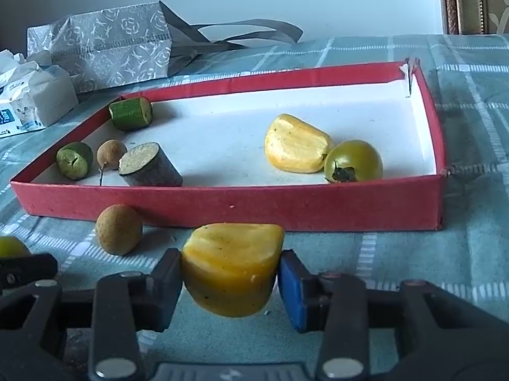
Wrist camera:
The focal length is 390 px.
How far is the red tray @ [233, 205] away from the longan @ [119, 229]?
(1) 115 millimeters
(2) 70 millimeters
2
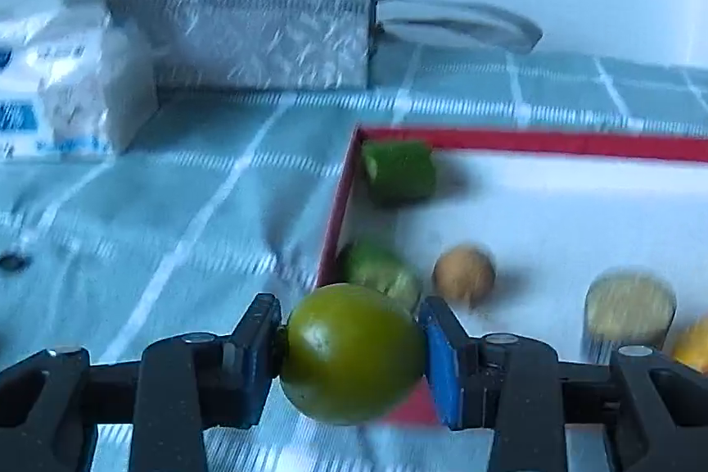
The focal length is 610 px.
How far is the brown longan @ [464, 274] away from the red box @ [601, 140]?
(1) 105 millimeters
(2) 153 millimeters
2
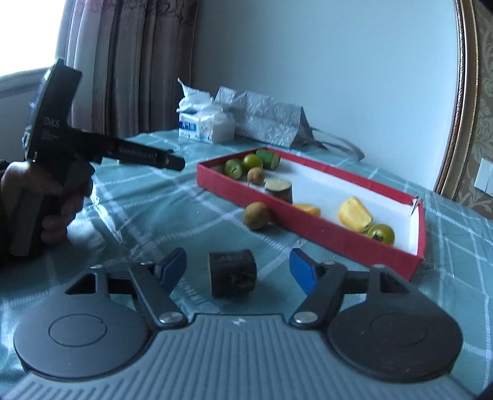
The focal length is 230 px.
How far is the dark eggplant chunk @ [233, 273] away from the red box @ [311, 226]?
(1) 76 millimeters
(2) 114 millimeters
2
